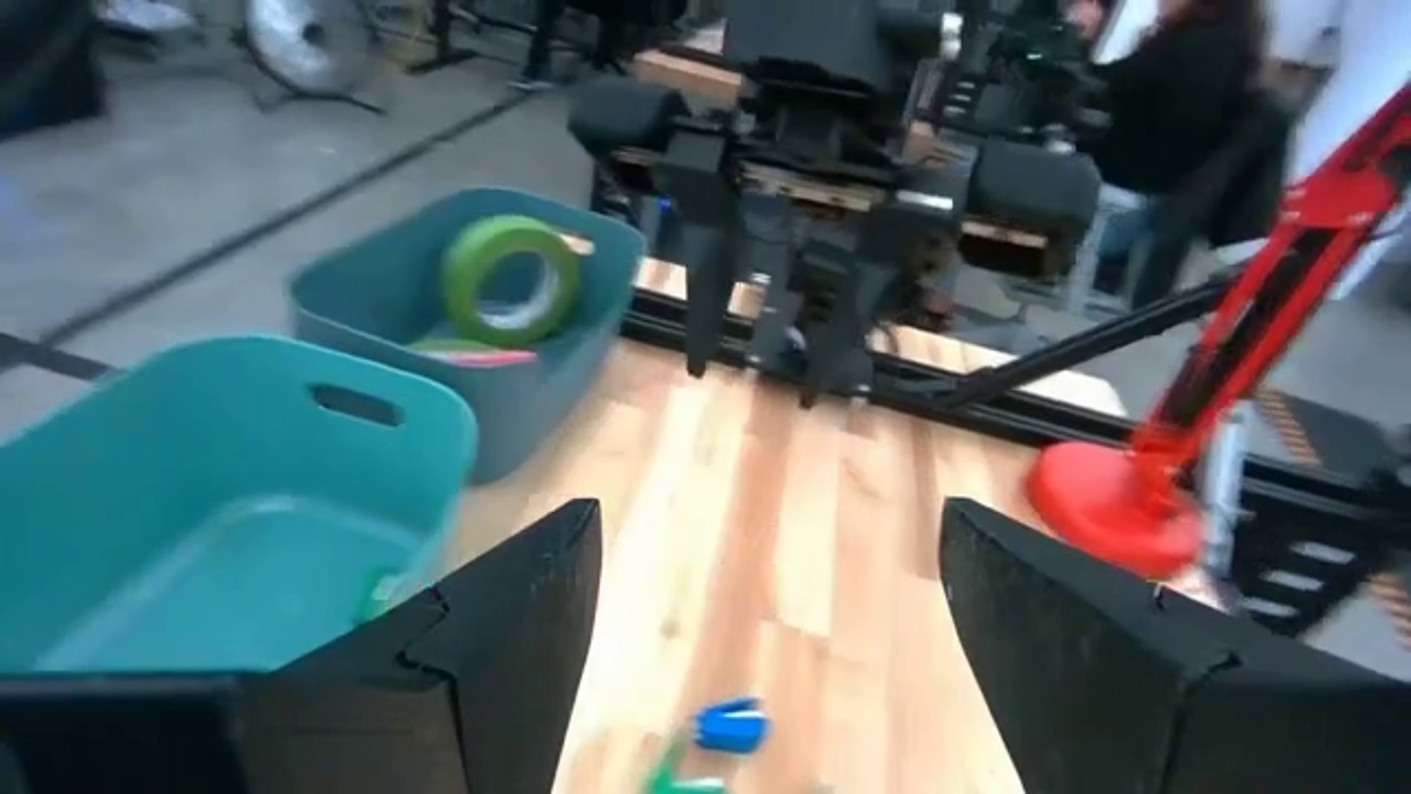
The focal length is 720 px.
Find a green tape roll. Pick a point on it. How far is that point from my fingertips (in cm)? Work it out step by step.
Where the fingertips would meet: at (776, 529), depth ~ 11.0 cm
Green tape roll: at (508, 327), depth ~ 64.4 cm
Ahead = object depth - fingertip depth = 64.4 - 11.0 = 53.4 cm
Right of the fingertips ~ -19.2 cm
Down from the fingertips ~ -8.8 cm
Straight-line distance = sqrt(ahead**2 + right**2 + down**2) = sqrt(53.4**2 + (-19.2)**2 + (-8.8)**2) = 57.4 cm
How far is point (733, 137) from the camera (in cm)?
26.5
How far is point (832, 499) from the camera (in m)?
0.583
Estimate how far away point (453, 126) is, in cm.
343.4
